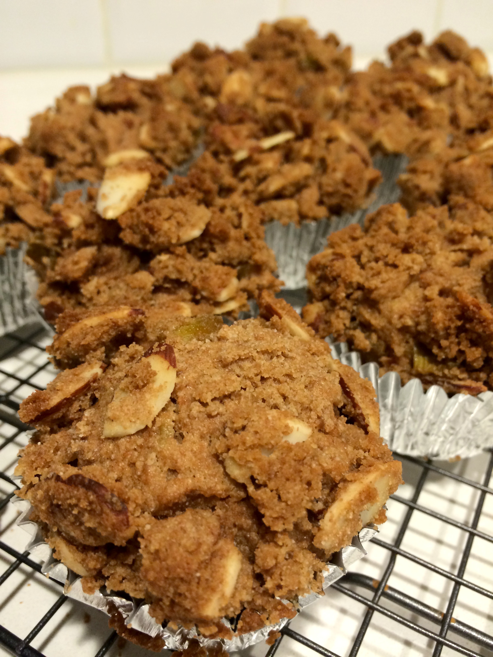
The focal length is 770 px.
### What's the camera depth reading for the sliced almond at (357, 505)?
The sliced almond at (357, 505) appears at a camera distance of 14.1 centimeters.

### Estimate the muffin at (204, 460)'s real width, not how big it looks in the image.
Width-wise, the muffin at (204, 460) comes in at 7.1 centimeters.

### Give an estimate of the overall length of the sliced almond at (357, 505).
A ruler laid along the sliced almond at (357, 505) would read about 2.1 centimeters.

### Guess how far the muffin at (204, 460) is from the lens.
Seen from the camera, the muffin at (204, 460) lies at a depth of 14.5 centimeters.

### How far apart are the muffin at (204, 460) and the sliced almond at (357, 505) in real space, point to point?
As the crow flies, the muffin at (204, 460) to the sliced almond at (357, 505) is 2.9 centimeters.

